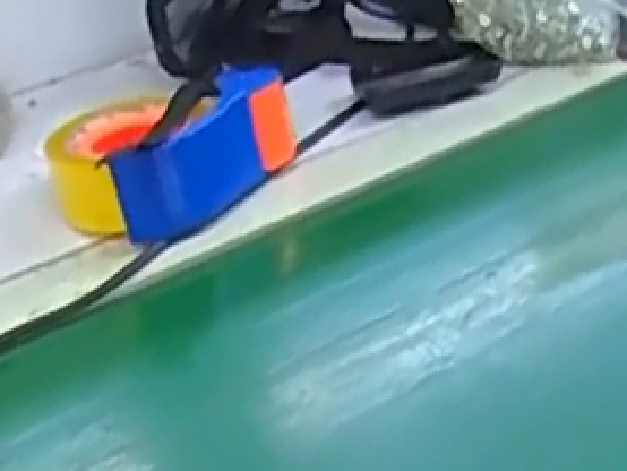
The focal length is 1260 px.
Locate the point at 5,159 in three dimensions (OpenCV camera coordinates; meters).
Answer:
(-0.218, -0.054, 0.913)

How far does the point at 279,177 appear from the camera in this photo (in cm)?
84.4

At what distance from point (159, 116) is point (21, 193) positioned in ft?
0.347

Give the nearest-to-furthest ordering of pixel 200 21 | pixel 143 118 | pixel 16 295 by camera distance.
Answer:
pixel 16 295, pixel 143 118, pixel 200 21

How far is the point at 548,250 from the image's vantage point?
883 mm

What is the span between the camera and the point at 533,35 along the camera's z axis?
956mm

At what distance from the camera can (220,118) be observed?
799 millimetres

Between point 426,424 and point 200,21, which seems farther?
point 200,21

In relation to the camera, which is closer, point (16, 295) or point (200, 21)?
point (16, 295)

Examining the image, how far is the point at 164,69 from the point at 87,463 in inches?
17.13

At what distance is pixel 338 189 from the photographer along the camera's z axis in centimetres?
85.3

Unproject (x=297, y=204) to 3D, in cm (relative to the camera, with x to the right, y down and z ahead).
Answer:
(-1.0, -2.0, 81.0)

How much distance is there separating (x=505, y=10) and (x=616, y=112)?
11.8 centimetres

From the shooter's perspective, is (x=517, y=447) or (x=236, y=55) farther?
(x=236, y=55)

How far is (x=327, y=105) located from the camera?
924mm

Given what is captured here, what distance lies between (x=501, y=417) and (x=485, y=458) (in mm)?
37

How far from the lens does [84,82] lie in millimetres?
1044

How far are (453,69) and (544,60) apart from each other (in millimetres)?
79

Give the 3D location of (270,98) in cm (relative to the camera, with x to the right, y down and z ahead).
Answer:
(-2.8, -8.9, 81.9)

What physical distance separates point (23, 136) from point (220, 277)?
19.8cm

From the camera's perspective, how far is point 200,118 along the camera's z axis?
0.808 m

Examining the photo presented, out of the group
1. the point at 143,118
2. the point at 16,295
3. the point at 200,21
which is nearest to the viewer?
the point at 16,295

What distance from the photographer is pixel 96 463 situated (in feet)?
2.124
